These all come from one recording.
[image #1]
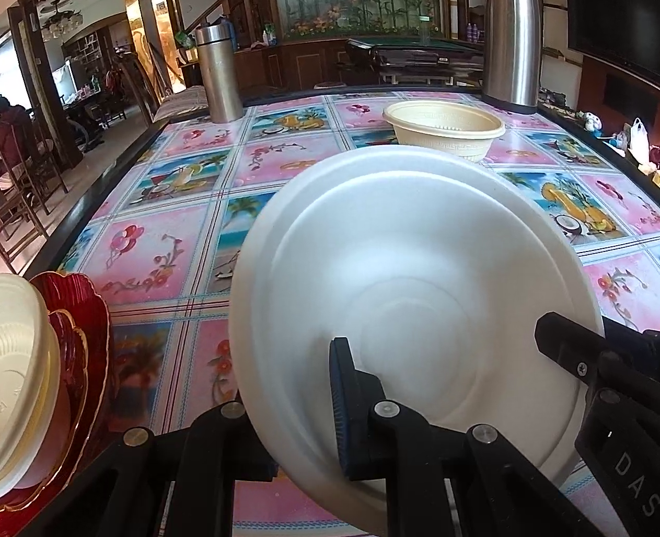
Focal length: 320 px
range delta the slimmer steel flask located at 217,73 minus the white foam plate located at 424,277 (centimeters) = 30.4
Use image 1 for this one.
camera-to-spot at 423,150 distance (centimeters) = 13.5
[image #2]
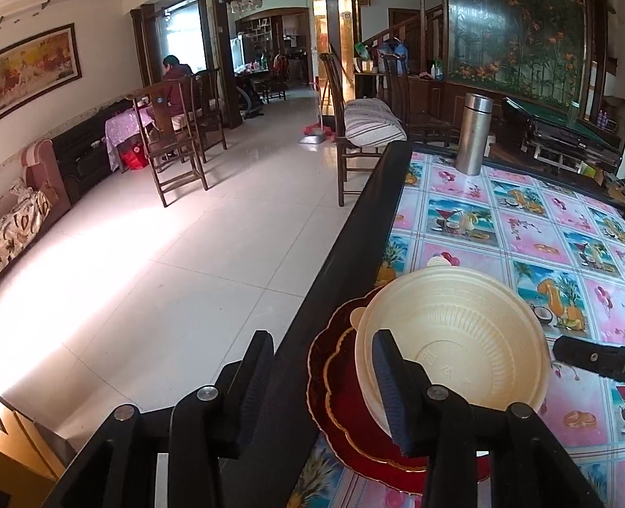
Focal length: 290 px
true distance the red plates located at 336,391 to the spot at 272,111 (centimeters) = 498.3
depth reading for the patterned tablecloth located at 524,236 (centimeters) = 40.5
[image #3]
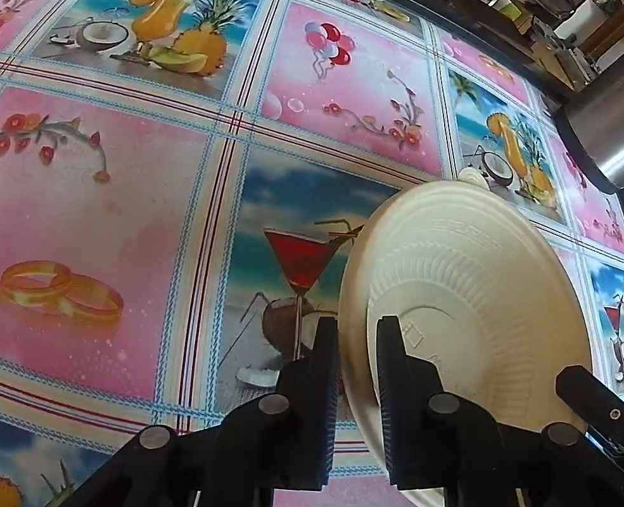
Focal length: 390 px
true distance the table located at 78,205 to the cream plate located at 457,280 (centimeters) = 17.8
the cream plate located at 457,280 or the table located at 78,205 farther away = cream plate
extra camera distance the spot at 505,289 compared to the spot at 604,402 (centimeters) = 5.2
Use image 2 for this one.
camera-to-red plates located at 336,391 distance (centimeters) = 22.6
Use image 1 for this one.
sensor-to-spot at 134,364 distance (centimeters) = 17.5
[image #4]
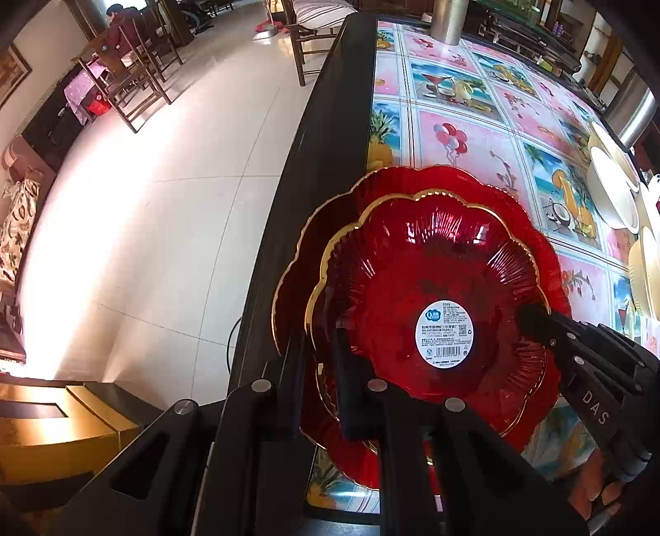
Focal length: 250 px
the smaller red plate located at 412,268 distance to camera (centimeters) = 15.9
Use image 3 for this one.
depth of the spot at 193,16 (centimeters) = 21.0
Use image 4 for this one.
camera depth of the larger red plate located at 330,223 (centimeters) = 14.3
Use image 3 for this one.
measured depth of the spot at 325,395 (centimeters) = 8.3
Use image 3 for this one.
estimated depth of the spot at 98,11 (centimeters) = 18.4
